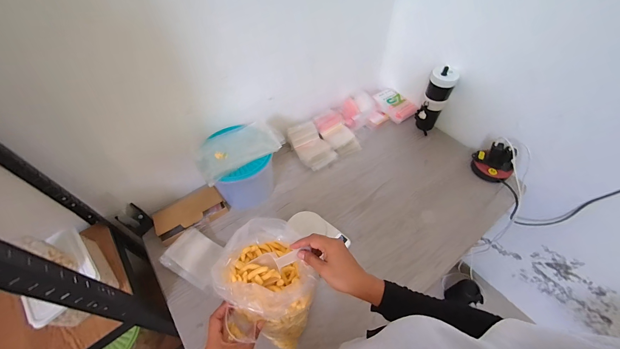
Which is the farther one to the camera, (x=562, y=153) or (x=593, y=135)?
(x=562, y=153)

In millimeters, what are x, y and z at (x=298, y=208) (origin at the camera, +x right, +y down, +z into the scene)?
(-38, 112, 870)

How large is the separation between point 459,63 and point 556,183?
48.5 centimetres

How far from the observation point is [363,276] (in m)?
0.437

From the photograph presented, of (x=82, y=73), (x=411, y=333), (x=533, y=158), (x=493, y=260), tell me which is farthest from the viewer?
(x=493, y=260)

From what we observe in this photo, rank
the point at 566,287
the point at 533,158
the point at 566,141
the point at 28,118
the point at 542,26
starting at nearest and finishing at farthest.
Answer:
the point at 28,118, the point at 542,26, the point at 566,141, the point at 533,158, the point at 566,287

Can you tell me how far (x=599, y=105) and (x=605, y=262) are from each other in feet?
1.990

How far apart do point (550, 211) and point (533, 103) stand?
1.225 feet

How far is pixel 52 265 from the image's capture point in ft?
1.386

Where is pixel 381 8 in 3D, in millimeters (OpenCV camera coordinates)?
(279, -649, 1039)

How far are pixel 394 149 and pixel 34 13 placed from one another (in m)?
1.008

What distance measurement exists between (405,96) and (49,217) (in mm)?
1287

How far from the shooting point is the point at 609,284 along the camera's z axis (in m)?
0.899

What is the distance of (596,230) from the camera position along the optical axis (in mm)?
813

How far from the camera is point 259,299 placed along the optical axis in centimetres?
47.3

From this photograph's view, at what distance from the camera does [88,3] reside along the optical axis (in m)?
0.548

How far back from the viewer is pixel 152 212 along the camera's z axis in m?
0.827

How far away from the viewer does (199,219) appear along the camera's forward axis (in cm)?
80.0

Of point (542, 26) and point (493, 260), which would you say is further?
point (493, 260)

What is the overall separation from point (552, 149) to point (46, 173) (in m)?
1.287

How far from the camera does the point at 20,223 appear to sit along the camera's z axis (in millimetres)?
626

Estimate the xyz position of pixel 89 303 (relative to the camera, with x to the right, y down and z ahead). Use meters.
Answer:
(-0.413, 0.242, 0.494)
